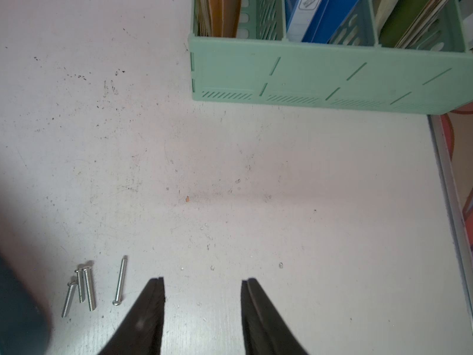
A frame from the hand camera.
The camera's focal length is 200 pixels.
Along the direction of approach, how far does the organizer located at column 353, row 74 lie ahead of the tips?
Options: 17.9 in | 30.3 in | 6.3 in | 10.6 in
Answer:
6.3 in
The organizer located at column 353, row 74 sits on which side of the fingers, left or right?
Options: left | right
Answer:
right
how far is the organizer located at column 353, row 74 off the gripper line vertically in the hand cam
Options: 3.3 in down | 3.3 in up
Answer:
3.3 in up
